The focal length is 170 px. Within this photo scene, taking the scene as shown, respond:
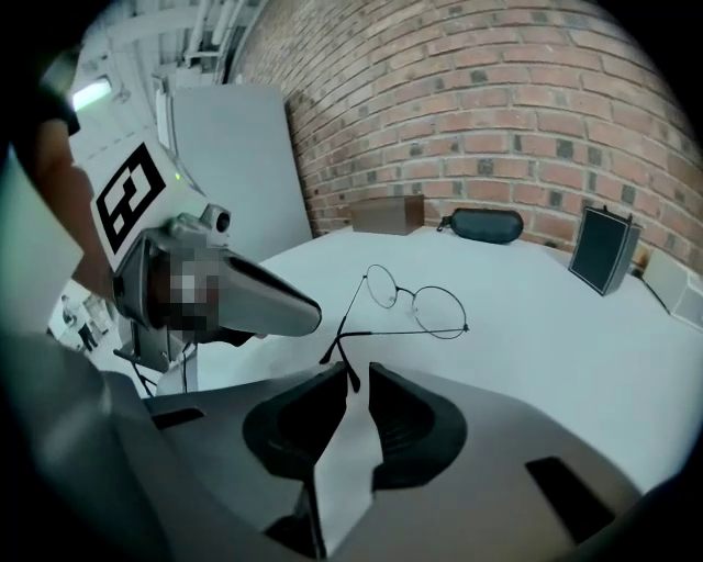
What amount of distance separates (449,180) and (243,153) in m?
0.762

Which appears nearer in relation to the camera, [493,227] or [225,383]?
[225,383]

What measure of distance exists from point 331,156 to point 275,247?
1.561 feet

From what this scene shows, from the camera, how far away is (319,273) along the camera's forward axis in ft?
1.074

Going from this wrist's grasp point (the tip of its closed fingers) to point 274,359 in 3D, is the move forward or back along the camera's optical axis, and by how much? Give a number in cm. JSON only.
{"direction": "forward", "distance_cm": 6.6}

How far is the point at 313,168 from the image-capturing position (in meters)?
0.699

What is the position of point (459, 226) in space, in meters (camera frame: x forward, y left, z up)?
(0.332, -0.239, 0.126)

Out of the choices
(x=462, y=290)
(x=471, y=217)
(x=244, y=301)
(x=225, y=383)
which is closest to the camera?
(x=244, y=301)

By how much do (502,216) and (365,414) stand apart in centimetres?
40.6

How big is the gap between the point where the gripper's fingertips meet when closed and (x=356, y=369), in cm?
5.4

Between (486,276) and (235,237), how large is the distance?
811 mm

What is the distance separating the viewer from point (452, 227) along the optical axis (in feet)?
1.158

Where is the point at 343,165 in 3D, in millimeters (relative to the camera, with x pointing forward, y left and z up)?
(581, 45, 465)

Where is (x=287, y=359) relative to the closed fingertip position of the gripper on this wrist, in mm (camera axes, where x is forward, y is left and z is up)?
(64, 69, -34)

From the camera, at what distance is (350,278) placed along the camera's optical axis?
0.950 ft

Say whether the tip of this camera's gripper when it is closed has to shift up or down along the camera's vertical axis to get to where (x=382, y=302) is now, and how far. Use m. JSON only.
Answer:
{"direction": "up", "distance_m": 0.026}

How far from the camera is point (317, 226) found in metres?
0.903

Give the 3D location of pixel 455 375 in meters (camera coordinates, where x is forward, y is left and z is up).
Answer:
(0.117, -0.085, -0.080)

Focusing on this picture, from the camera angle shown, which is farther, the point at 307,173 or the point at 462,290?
the point at 307,173

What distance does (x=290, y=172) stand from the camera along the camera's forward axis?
0.669 meters

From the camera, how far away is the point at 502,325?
0.141 m

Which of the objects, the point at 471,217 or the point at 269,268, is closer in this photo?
the point at 471,217

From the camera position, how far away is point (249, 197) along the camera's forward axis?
0.585 metres

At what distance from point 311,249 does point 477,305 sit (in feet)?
1.394

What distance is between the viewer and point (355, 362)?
0.153 m

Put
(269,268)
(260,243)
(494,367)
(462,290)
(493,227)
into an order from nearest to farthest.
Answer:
1. (494,367)
2. (462,290)
3. (493,227)
4. (269,268)
5. (260,243)

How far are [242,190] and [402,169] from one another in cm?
61.7
